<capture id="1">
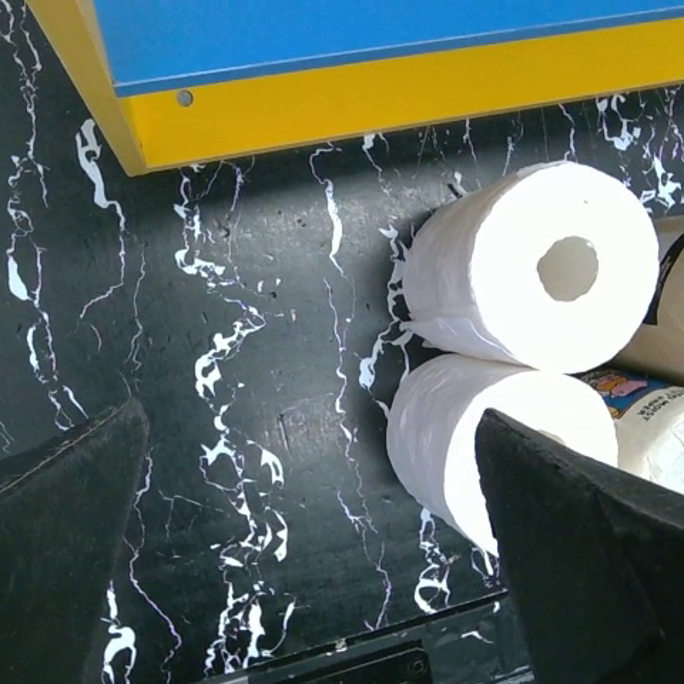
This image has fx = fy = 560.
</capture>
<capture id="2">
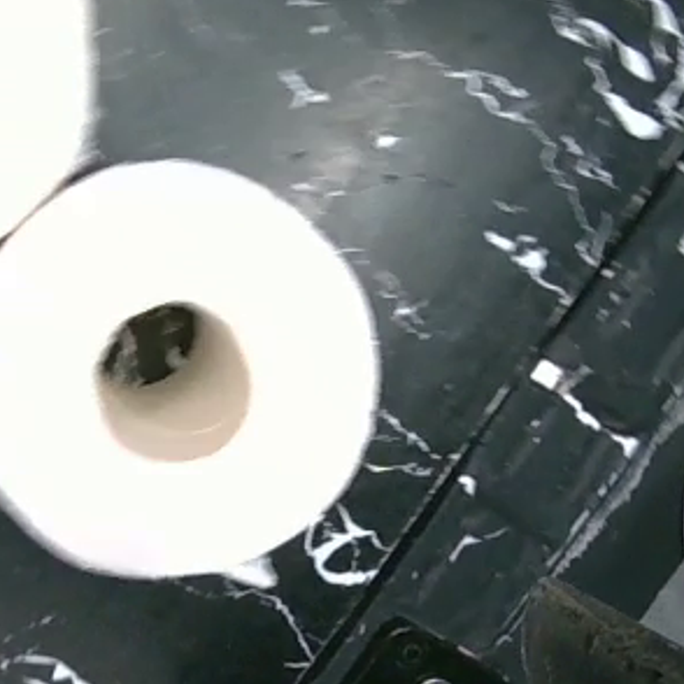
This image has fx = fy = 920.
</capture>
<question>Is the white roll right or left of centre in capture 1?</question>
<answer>right</answer>
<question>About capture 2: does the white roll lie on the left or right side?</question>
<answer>left</answer>
